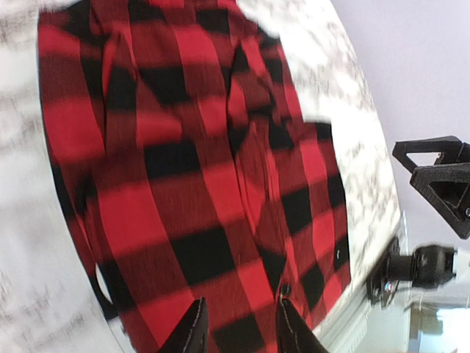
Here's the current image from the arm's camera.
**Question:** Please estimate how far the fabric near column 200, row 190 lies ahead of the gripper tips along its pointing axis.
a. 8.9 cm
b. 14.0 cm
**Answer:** a

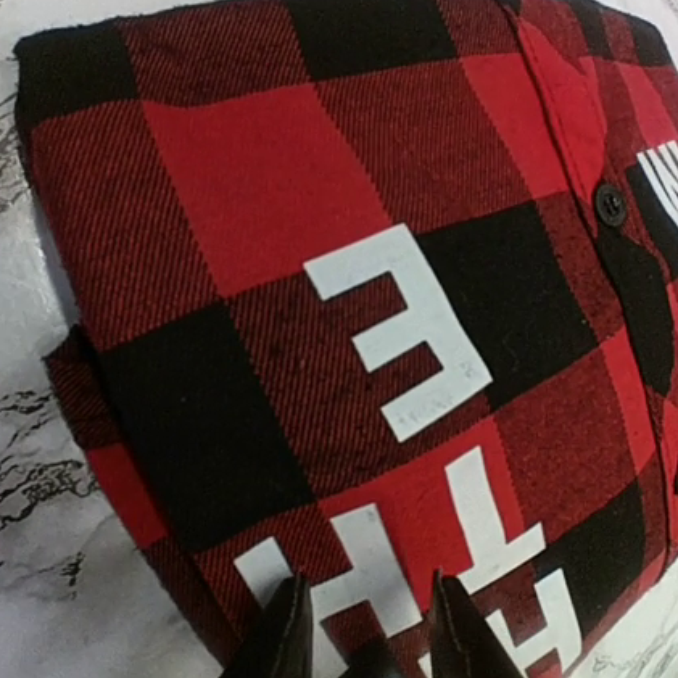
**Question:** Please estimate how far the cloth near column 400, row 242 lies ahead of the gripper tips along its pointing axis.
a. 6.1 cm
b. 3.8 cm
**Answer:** b

